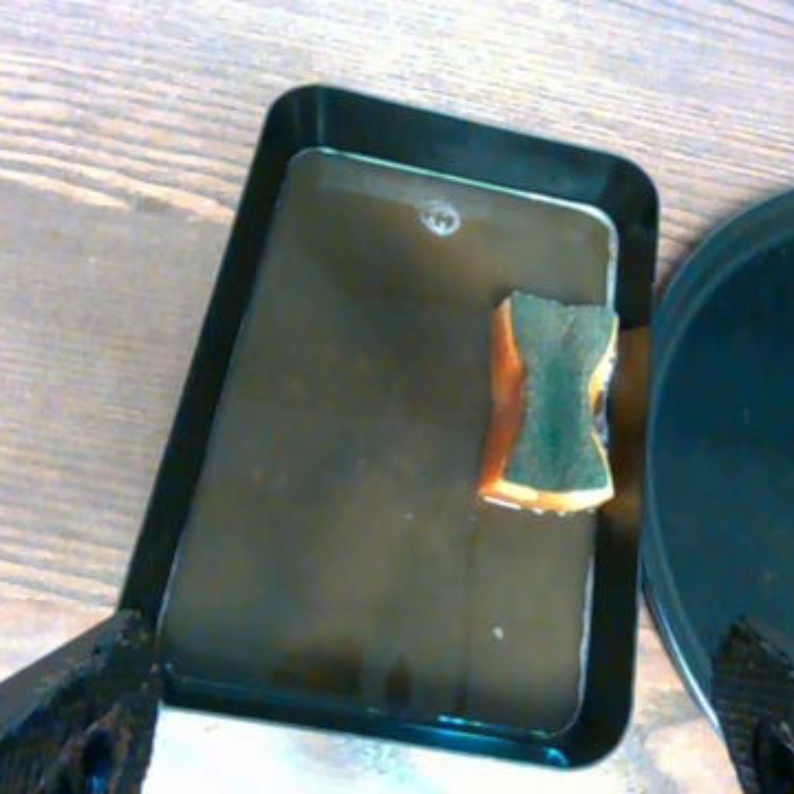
1. Is the sponge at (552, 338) to the gripper's left or to its right?
Right, judging by the image.
2. How far should I advance the hand so its fingertips are level with the sponge (cm)?
Around 22.8 centimeters forward.
